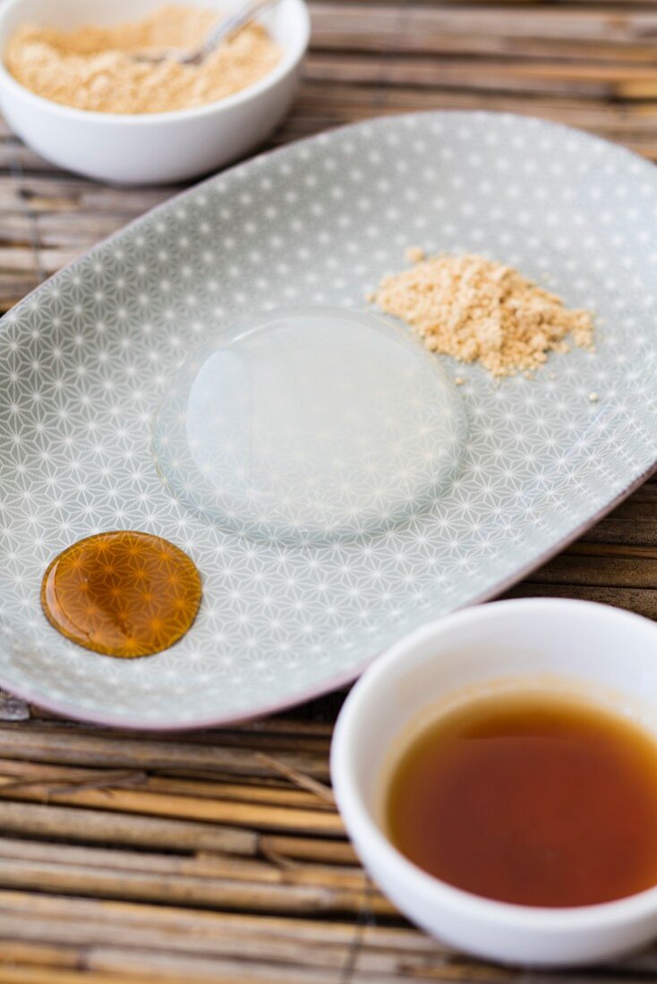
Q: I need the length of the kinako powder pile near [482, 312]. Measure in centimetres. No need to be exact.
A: around 6 centimetres
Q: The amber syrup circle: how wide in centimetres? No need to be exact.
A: About 4 centimetres.
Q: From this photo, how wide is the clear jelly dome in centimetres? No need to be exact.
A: 7 centimetres, roughly.
